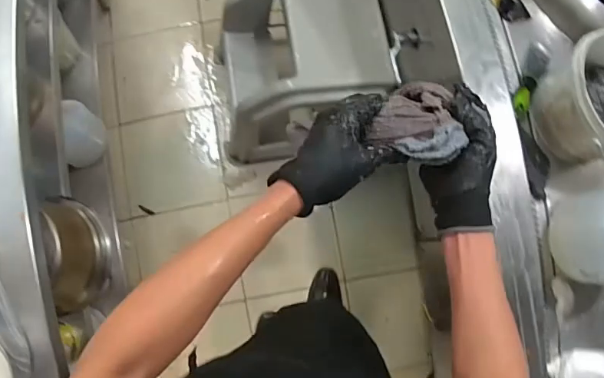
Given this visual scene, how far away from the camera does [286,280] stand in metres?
1.402

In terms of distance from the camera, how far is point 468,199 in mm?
481

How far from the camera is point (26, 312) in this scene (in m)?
0.512

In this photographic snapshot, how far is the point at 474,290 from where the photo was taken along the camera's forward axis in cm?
45.5

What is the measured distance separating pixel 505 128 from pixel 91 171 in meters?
1.011

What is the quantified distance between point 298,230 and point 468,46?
832 millimetres

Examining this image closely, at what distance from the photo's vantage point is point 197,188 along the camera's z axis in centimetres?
160.1

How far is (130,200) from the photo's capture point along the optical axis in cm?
142.5

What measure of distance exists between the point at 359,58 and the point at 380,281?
2.246 feet

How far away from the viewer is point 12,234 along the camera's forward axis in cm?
52.1

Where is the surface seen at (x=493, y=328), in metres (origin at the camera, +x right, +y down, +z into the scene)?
(0.195, 0.134, 0.435)

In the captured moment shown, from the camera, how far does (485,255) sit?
0.464 meters

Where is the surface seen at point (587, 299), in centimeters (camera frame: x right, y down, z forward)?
(52.2, 17.6, 72.8)

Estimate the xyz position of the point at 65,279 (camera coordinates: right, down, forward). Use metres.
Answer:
(-0.438, 0.152, 0.785)

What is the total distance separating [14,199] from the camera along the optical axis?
20.82 inches
